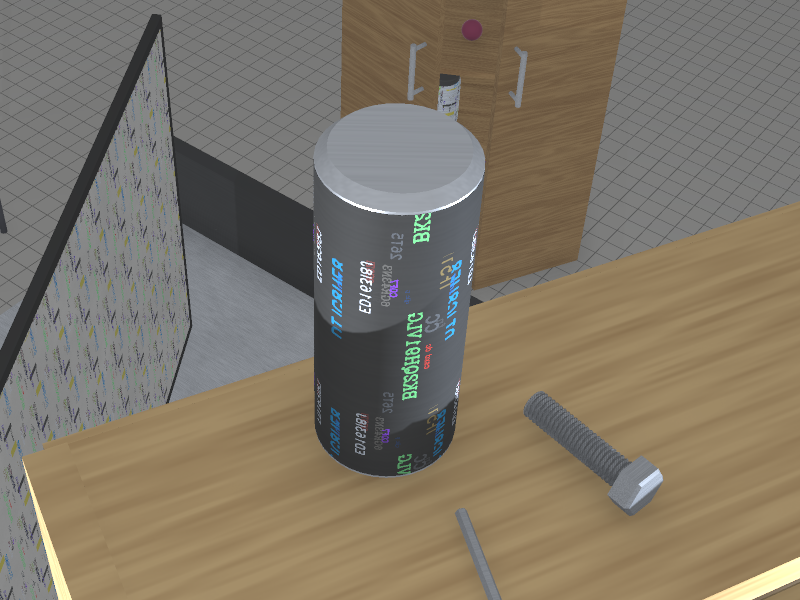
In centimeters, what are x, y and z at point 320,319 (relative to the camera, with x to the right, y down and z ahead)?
(-2.7, 0.7, 42.6)

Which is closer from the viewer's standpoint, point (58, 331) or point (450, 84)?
point (58, 331)

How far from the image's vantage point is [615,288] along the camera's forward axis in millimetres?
545

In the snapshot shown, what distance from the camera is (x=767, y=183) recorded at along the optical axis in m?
3.014

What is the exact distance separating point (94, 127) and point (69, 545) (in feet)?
8.966

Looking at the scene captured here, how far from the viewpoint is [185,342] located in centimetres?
126.8

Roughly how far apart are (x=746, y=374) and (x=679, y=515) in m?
0.080

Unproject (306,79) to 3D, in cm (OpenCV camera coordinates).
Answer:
(-23.8, -56.0, 323.6)

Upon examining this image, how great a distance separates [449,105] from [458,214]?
2.338 metres

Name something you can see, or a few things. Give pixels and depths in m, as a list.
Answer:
- bolt (597, 454): 0.463 m

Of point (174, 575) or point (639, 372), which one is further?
point (639, 372)

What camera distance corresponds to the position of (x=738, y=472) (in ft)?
1.561

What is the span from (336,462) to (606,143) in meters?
2.716

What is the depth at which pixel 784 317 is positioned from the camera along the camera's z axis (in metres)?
0.537

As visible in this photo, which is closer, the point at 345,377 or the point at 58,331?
the point at 345,377

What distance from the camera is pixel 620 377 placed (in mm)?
508

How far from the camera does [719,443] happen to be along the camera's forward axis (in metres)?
0.486

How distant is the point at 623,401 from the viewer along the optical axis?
49.9 cm
